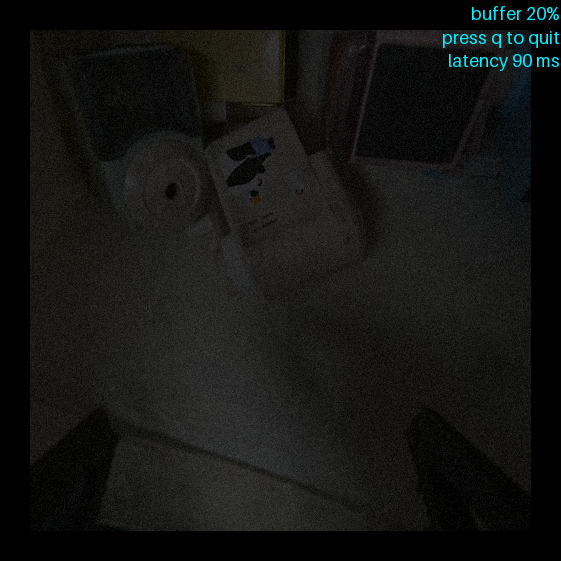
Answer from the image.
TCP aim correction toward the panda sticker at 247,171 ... left: 0.011 m, up: 0.051 m
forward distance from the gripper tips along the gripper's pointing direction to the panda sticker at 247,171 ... 0.091 m
